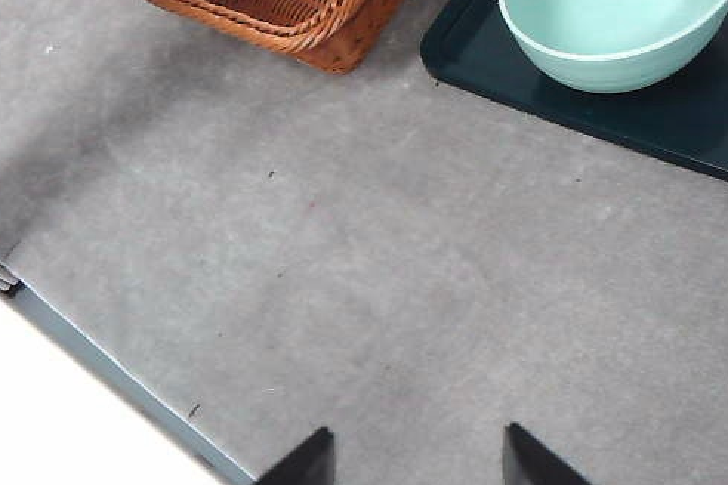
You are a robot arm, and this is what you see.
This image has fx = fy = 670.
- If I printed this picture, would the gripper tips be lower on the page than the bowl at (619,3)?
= yes
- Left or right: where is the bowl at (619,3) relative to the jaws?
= right
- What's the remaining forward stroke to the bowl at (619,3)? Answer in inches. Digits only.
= 12.4
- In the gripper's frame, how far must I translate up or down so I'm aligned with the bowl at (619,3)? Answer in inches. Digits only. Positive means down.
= -3.4
